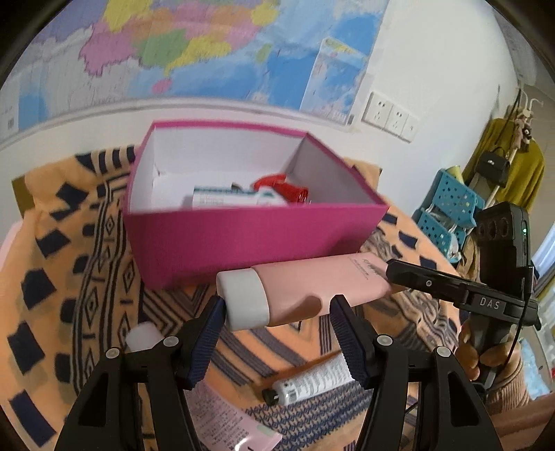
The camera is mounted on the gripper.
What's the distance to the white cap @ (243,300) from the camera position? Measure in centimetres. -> 11.4 centimetres.
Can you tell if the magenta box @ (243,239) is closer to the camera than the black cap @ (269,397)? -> No.
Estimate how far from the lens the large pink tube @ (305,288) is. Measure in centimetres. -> 13.2 centimetres.
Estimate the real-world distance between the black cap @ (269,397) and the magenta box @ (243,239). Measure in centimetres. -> 13.9 centimetres.
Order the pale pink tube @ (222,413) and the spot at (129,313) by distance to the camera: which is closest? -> The pale pink tube @ (222,413).
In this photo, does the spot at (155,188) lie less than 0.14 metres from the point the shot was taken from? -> No.
